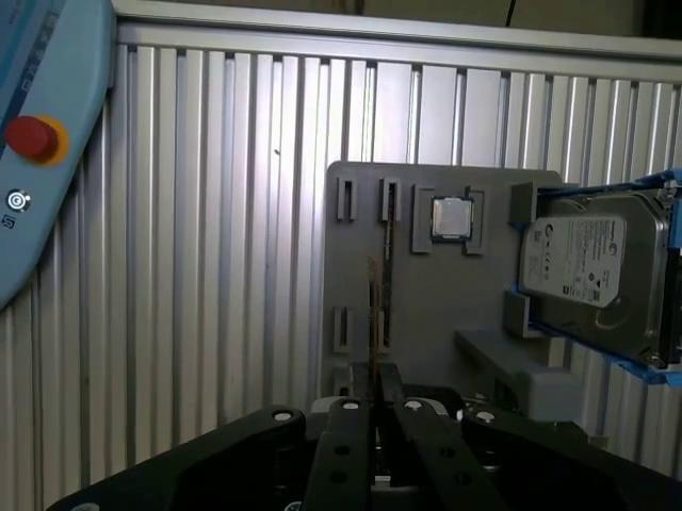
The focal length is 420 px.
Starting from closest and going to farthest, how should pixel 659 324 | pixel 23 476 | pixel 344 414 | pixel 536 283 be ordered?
pixel 344 414 → pixel 659 324 → pixel 536 283 → pixel 23 476

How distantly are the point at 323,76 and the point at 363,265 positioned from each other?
16.5 cm

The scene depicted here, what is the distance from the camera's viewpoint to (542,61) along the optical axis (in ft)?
1.195

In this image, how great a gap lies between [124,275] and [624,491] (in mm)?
369

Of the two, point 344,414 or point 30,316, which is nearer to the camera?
point 344,414

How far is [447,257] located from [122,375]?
302 mm

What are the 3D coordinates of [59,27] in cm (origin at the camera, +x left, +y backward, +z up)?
(21.1, -31.0, 17.4)

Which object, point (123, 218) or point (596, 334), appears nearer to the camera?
point (596, 334)

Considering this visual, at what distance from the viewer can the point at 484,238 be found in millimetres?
357

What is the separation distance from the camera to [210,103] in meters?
0.351

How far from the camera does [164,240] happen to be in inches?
14.09

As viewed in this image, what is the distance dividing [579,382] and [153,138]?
358 mm

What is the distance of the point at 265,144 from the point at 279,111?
0.099 feet

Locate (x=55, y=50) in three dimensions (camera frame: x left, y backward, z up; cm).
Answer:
(21.4, -31.2, 15.7)

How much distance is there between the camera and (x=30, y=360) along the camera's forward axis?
0.361 meters

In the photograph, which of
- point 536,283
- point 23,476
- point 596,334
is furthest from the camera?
point 23,476

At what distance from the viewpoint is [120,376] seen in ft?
1.200

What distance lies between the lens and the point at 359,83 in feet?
1.172

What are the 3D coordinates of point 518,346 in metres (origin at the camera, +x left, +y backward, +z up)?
(-0.159, -0.378, -0.078)

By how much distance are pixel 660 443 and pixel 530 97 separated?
351 millimetres

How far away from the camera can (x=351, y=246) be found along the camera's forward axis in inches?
14.21

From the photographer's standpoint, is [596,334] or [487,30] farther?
[487,30]

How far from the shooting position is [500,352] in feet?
1.000
